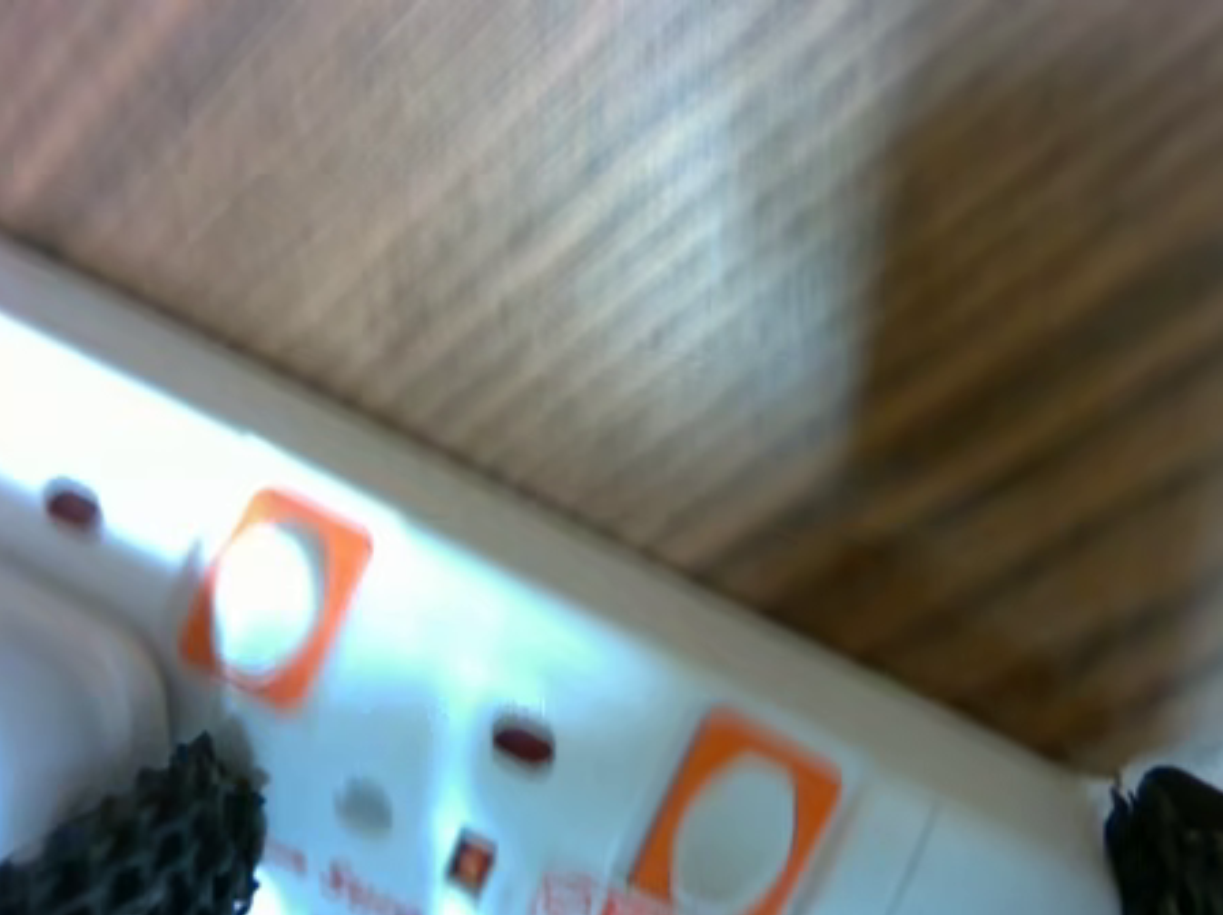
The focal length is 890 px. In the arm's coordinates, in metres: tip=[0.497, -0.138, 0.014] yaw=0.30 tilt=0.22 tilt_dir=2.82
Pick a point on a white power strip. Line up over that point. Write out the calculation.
White power strip: pixel (606, 788)
Spot straight below the gripper: (700, 811)
Offset right in the image ≈ -0.009 m
Offset up in the image ≈ 0.006 m
Image right, in the arm's axes = (cos(yaw), sin(yaw)) = (cos(0.30), sin(0.30)) = (0.955, 0.296)
Image up, in the arm's axes = (-sin(yaw), cos(yaw)) = (-0.296, 0.955)
Move = offset right × image right + offset up × image up = -0.009 × (0.955, 0.296) + 0.006 × (-0.296, 0.955) = (-0.010, 0.003) m
Target = tip + move = (0.497, -0.138) + (-0.010, 0.003) = (0.487, -0.135) m
Distance to move = √((-0.010)² + 0.003²) = 0.010 m
Already lined up (within 0.02 m)? 0.010 < 0.02, so yes
